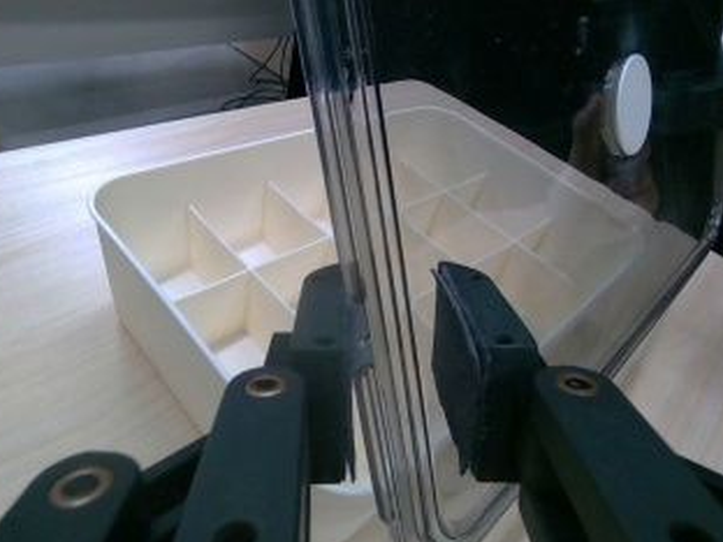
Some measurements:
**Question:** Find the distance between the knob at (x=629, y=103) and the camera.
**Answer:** 229 millimeters

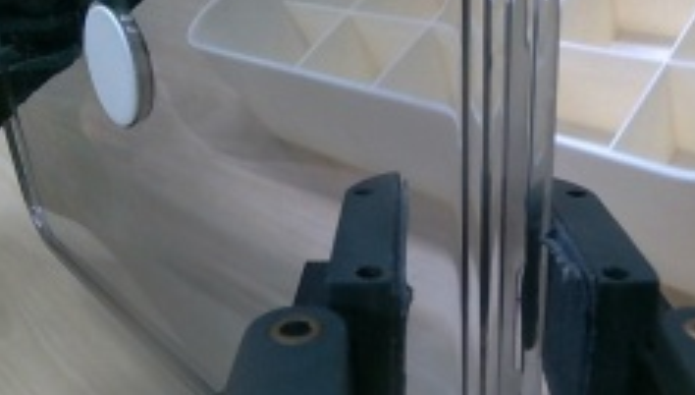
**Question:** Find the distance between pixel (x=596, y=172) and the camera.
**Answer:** 180 millimeters

